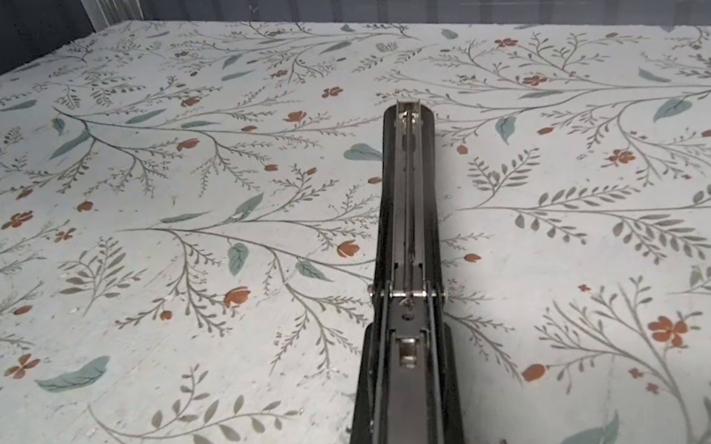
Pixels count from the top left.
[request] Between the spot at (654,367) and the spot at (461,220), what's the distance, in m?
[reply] about 0.105 m
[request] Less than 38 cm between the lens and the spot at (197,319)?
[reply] yep
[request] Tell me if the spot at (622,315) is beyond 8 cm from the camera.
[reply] yep
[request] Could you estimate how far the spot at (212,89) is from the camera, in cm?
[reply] about 42.8 cm
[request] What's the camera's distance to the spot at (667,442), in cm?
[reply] about 13.0 cm
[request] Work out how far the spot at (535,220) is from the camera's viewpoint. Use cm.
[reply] about 22.0 cm
